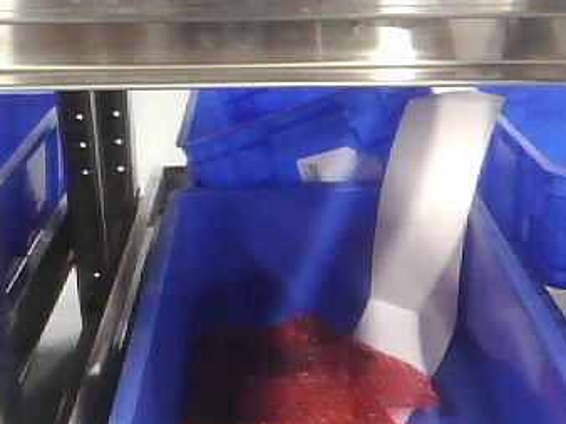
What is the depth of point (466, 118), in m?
0.935
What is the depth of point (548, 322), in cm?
68.7
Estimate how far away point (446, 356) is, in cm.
91.5
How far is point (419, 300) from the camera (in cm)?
95.2
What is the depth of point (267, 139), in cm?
99.3
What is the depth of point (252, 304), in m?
0.991
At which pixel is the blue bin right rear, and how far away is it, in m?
(545, 144), 1.429 m
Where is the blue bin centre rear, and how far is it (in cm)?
(248, 134), 100.1 cm
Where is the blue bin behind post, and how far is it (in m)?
(19, 186), 1.111 m
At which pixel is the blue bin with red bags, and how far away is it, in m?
(193, 262), 0.983 m
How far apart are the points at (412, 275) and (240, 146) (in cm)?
25.2
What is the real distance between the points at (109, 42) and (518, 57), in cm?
19.3
